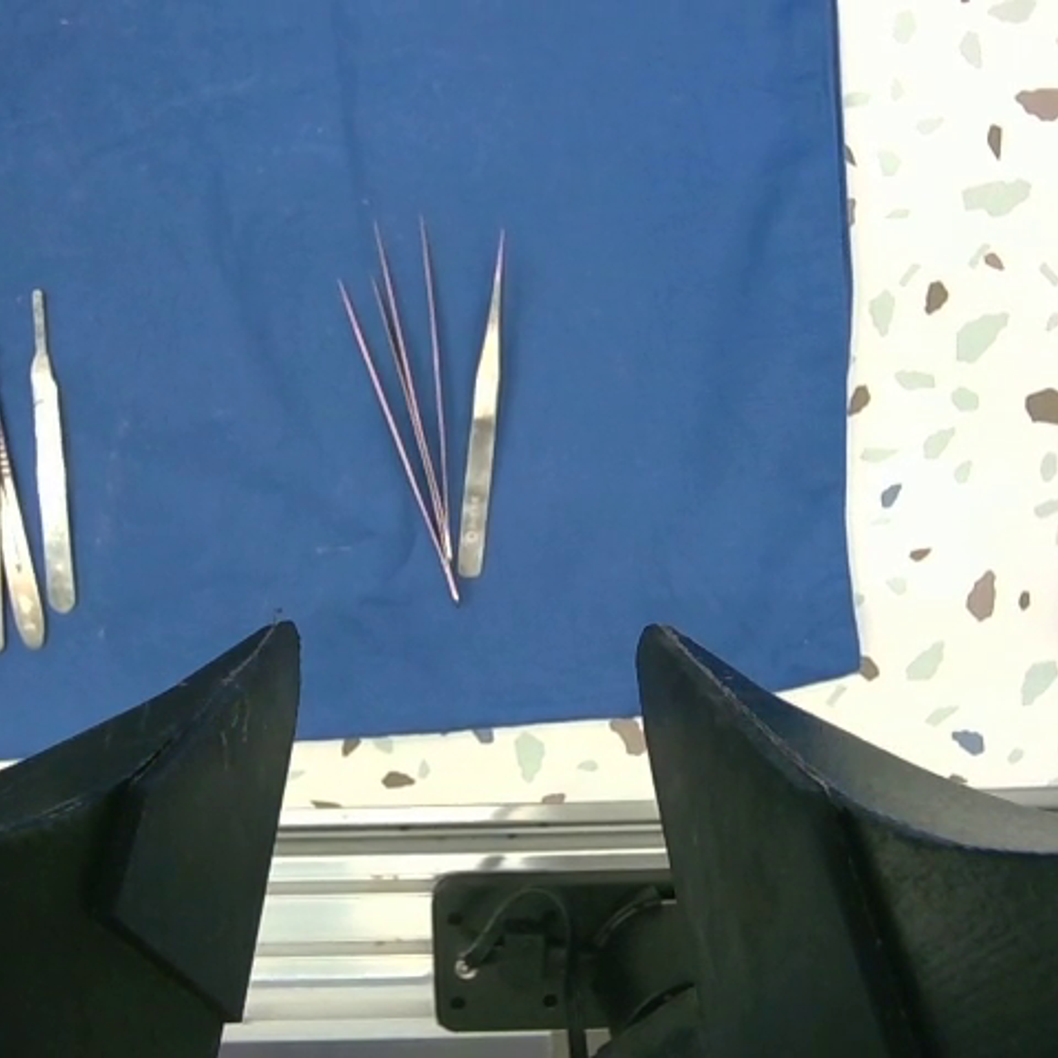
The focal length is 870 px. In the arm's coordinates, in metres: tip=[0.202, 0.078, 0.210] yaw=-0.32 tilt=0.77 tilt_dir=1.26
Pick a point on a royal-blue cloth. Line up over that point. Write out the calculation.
Royal-blue cloth: pixel (181, 166)
Spot straight below the gripper: (478, 532)
Gap right in the picture ≈ -0.111 m
Gap up in the picture ≈ 0.138 m
Picture right, in the arm's axes = (cos(yaw), sin(yaw)) = (cos(-0.32), sin(-0.32)) = (0.949, -0.315)
Picture up, in the arm's axes = (-sin(yaw), cos(yaw)) = (0.315, 0.949)
Move = gap right · picture right + gap up · picture up = -0.111 · (0.949, -0.315) + 0.138 · (0.315, 0.949) = (-0.062, 0.166) m
New position = tip + move = (0.202, 0.078) + (-0.062, 0.166) = (0.140, 0.244) m
Distance to move = √((-0.062)² + 0.166²) = 0.177 m
Already lined up (within 0.02 m)? 0.177 ≥ 0.02, so no
